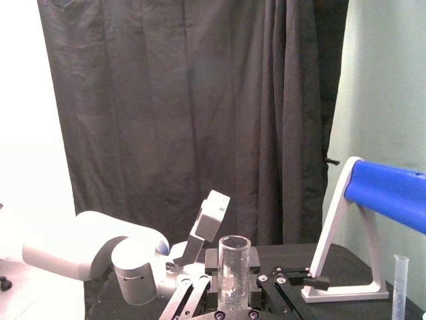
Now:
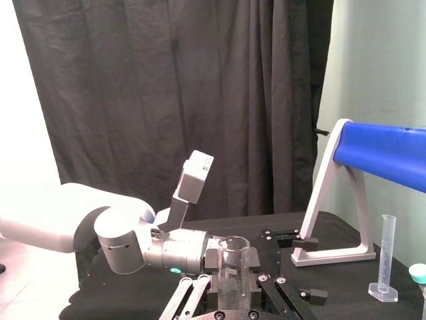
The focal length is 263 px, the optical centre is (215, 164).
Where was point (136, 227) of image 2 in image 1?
[152, 259]
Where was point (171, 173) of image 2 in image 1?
[181, 197]
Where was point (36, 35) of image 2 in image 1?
[61, 62]
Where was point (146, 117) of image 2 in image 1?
[159, 141]
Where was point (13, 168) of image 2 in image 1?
[28, 185]
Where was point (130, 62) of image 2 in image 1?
[147, 89]
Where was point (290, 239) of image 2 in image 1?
[301, 277]
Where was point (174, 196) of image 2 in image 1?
[191, 233]
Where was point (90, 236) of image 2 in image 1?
[105, 265]
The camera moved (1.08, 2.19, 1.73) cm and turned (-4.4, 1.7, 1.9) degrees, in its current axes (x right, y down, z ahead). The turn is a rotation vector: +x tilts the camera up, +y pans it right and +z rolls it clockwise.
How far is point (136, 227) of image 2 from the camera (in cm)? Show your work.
Match in image 1: (152, 259)
Lens distortion: small
Corrected for the turn = (152, 259) rotated by (4.4, -1.7, -1.9) degrees = (148, 239)
Shift in x = 148 - 136 = 12 px
Pixels from centre = 148 - 215 = -67 px
Depth = (focal length × move right - pixels from centre × move ahead) / shift = (263 × 1.08 - (-67) × 1.73) / 12 = (284.04 - (-115.91)) / 12 = 399.95 / 12 = 33.3 cm
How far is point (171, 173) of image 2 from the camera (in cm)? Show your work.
Match in image 1: (181, 197)
Lens distortion: small
Corrected for the turn = (181, 197) rotated by (4.4, -1.7, -1.9) degrees = (174, 178)
Shift in y = 178 - 173 = 5 px, too small to triangulate
Estimated depth ≈ 123.4 cm
